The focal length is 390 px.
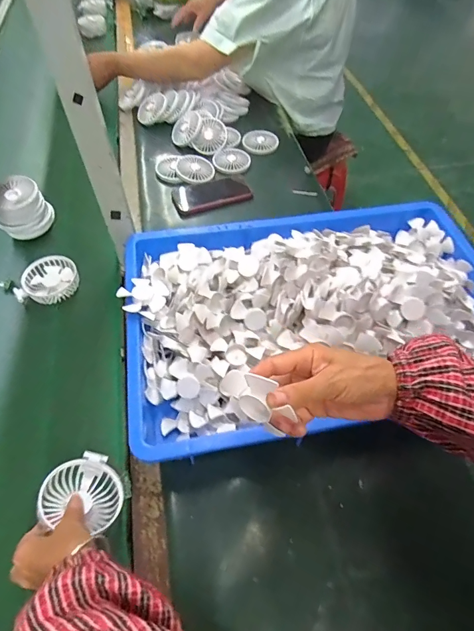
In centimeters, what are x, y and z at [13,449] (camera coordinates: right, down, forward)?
(-31.0, 18.6, 53.6)

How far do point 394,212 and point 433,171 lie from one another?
1.547 metres

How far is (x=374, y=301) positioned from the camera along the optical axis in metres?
0.520

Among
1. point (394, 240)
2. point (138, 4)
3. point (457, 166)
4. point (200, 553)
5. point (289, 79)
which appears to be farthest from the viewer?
point (457, 166)

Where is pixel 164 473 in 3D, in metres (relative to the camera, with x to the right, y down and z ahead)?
(-0.093, 0.202, 0.492)

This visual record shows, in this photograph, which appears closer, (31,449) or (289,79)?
(31,449)

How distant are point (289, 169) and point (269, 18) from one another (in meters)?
0.334

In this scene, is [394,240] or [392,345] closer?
[392,345]

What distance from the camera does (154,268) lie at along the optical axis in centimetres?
60.9

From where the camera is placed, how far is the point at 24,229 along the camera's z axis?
717 millimetres

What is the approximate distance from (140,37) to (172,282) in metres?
1.229

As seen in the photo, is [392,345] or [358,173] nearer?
[392,345]

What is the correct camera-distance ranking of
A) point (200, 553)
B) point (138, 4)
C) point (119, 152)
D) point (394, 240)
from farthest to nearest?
1. point (138, 4)
2. point (119, 152)
3. point (394, 240)
4. point (200, 553)

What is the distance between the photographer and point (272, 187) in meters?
0.848

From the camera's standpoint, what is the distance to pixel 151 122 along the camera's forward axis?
3.152 feet

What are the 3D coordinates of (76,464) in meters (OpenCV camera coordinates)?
(-0.193, 0.180, 0.463)

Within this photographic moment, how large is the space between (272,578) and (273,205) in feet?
2.166

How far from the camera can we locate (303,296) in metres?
0.522

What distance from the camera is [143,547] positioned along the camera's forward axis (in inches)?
17.73

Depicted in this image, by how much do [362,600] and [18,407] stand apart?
1.667 ft

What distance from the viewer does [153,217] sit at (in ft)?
2.579

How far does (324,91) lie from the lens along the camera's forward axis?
1.062m

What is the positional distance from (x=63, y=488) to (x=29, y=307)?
31.7cm
